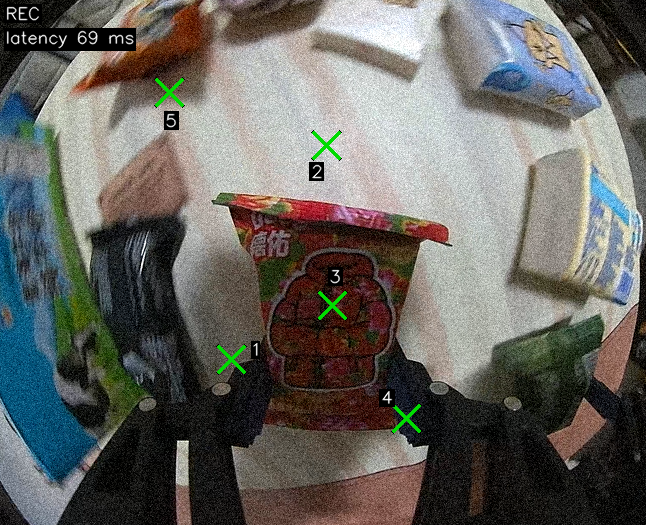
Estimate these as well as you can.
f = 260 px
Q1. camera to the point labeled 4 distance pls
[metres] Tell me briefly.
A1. 0.070 meters or so.

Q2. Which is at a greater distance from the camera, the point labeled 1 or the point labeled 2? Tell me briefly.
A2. The point labeled 1, it's more distant.

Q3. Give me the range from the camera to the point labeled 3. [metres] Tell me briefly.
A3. That's 0.085 meters.

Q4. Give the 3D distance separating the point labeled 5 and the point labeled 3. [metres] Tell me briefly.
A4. About 0.144 meters, straight-line.

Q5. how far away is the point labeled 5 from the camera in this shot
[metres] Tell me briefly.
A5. The point labeled 5 sits about 0.103 meters away.

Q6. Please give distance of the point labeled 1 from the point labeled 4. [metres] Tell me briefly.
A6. I'd say 0.100 meters.

